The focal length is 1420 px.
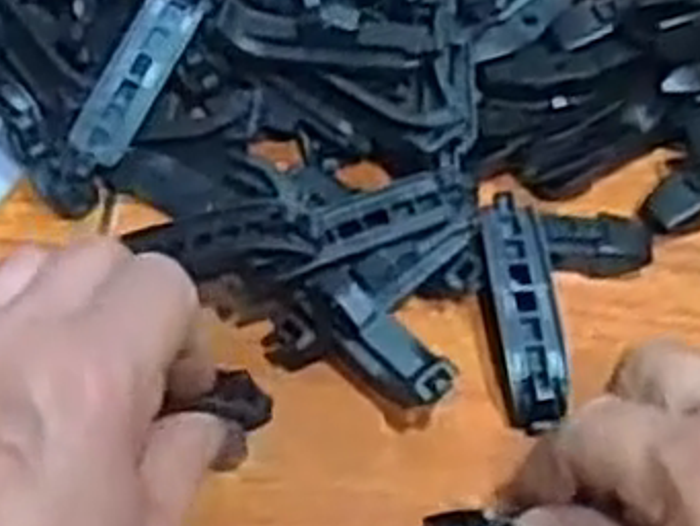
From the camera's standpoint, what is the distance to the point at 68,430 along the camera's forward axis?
0.321m

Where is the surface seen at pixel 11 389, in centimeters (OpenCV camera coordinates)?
(-7.9, 3.0, 32.5)

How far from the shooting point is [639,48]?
1.582ft

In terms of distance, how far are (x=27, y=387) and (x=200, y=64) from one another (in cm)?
17.5

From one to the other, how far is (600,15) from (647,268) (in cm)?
8.7

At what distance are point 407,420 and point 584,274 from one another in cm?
7.9

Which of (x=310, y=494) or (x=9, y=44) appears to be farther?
(x=9, y=44)

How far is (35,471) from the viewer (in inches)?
12.57

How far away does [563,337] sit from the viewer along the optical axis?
1.460ft

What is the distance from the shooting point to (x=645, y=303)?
1.524 ft

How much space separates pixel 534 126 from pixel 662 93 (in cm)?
4.5

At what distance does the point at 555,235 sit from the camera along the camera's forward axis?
0.466 m

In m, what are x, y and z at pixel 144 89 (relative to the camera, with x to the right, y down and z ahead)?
(-0.066, -0.056, 0.455)

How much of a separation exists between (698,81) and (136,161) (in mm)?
189

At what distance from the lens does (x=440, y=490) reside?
42.1cm

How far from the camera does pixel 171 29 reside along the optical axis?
454 millimetres

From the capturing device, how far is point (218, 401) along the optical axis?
1.289 feet

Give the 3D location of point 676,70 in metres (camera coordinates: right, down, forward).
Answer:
(0.107, -0.064, 0.492)

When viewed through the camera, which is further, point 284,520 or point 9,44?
point 9,44

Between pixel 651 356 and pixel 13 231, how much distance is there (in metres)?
0.211
